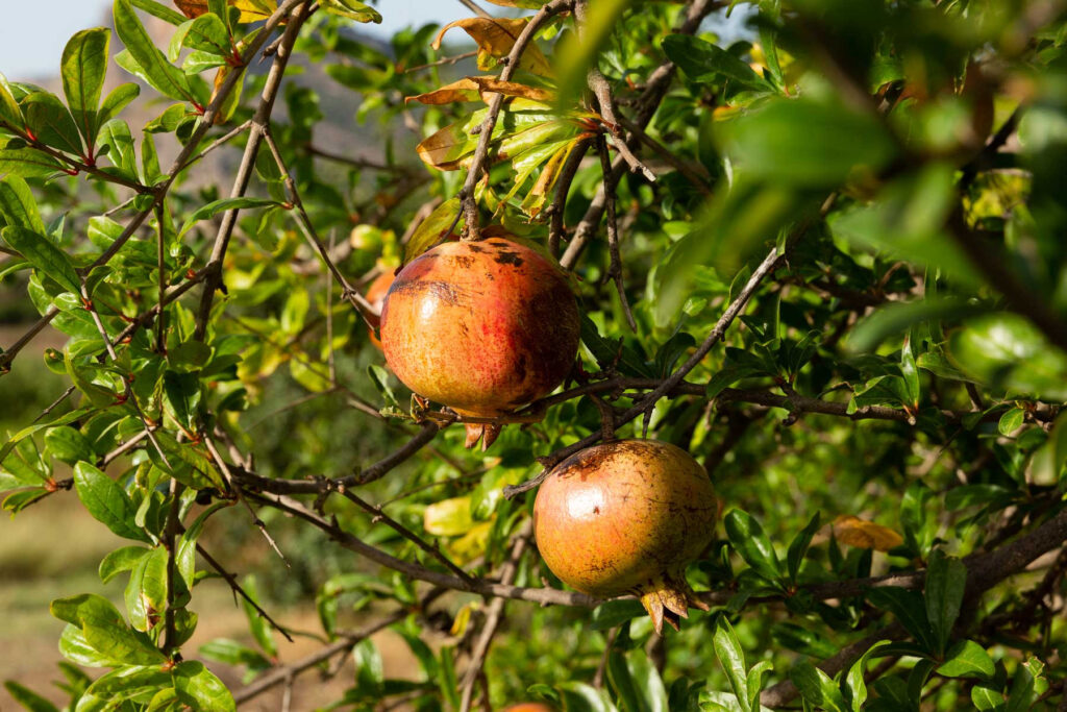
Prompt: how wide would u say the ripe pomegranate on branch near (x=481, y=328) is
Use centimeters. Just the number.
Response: 8.1

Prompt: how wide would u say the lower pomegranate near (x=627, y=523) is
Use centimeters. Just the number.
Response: 7.4

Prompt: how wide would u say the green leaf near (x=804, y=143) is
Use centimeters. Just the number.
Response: 2.1

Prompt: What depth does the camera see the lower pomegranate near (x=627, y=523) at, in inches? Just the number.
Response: 21.0

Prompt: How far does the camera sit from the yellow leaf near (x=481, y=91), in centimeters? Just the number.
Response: 56.3

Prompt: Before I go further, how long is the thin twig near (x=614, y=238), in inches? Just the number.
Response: 3.5

